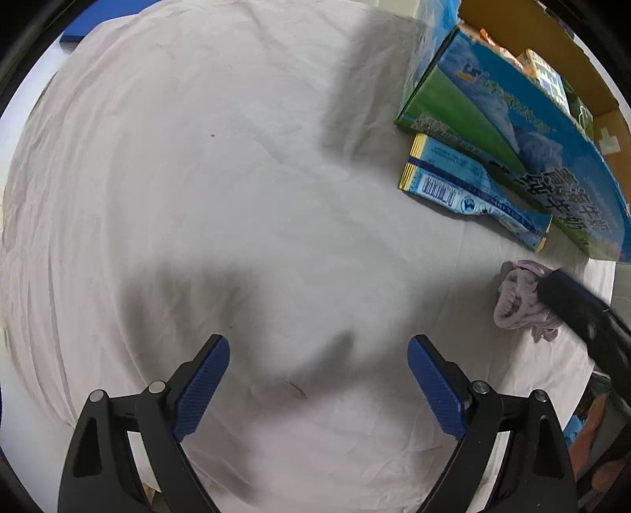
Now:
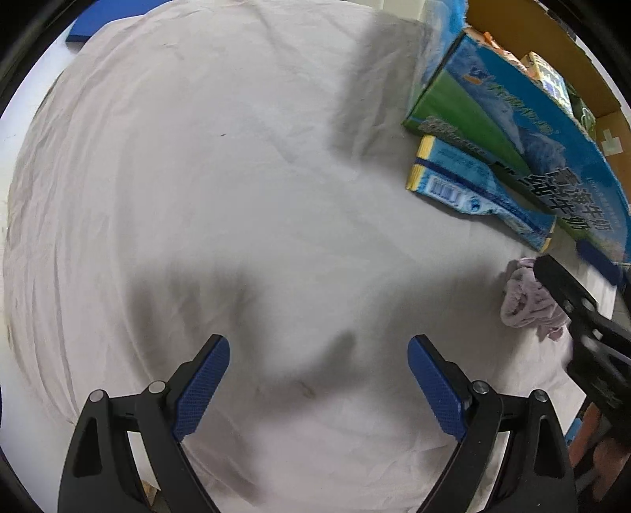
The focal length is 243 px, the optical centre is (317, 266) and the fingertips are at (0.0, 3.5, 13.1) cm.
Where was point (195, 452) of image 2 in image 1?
[189, 454]
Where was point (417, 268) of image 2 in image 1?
[412, 268]
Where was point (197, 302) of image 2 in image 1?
[188, 304]
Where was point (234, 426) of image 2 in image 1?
[227, 428]
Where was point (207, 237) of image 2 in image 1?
[198, 237]
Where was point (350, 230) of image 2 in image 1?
[341, 230]
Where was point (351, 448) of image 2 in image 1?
[350, 448]
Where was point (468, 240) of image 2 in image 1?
[462, 240]
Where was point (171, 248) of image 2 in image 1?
[164, 248]
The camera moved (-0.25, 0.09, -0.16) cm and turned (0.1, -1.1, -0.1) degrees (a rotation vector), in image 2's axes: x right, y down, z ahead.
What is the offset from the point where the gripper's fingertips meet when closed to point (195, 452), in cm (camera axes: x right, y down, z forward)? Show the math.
In image 1: (189, 454)
Lens distortion: too large to triangulate
Depth ≈ 15.9 cm
Right of the camera ≈ -11.7 cm
Down from the camera ≈ 17.8 cm
Offset = (right, down, depth) − fingertips = (-11.7, 17.8, 15.9) − (0.0, 3.5, 13.1) = (-11.7, 14.3, 2.8) cm
Between the fingers? no
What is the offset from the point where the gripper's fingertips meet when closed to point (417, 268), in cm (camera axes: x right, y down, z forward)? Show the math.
In image 1: (412, 268)
Lens distortion: small
Without the rotation = (412, 268) rotated by (-0.1, 1.1, 0.1) degrees = (417, 269)
Disparity in y = 269 − 268 = 1 px, too small to triangulate
Depth ≈ 17.1 cm
Right of the camera ≈ 7.5 cm
Down from the camera ≈ 0.1 cm
Offset = (right, down, depth) − fingertips = (7.5, 0.1, 17.1) − (0.0, 3.5, 13.1) = (7.5, -3.4, 4.0) cm
Between the fingers? no
